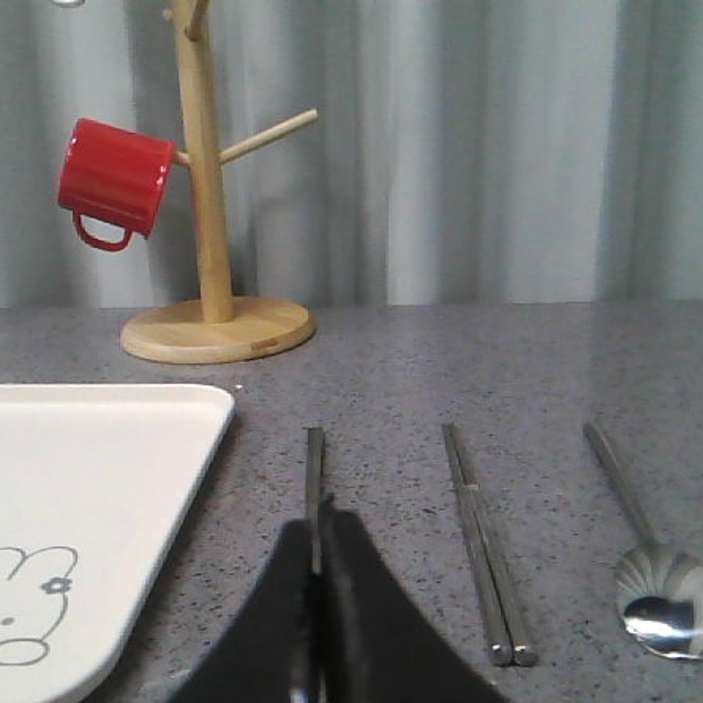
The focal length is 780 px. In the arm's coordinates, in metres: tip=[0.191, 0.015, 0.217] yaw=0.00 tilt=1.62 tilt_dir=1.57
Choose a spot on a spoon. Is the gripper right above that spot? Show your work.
Spoon: at (672, 601)
Where the gripper would land: below the picture
Error right in the picture ≈ 0.117 m
Error up in the picture ≈ 0.140 m
Picture right, in the arm's axes = (cos(yaw), sin(yaw)) = (cos(0.00), sin(0.00)) = (1.000, 0.000)
Picture up, in the arm's axes = (-sin(yaw), cos(yaw)) = (0.000, 1.000)
Move = error right × picture right + error up × picture up = 0.117 × (1.000, 0.000) + 0.140 × (0.000, 1.000) = (0.117, 0.140) m
New position = tip + move = (0.191, 0.015) + (0.117, 0.140) = (0.308, 0.155) m
Length of the move = √(0.117² + 0.140²) = 0.182 m
Lined up (within 0.02 m)? 0.182 ≥ 0.02, so no
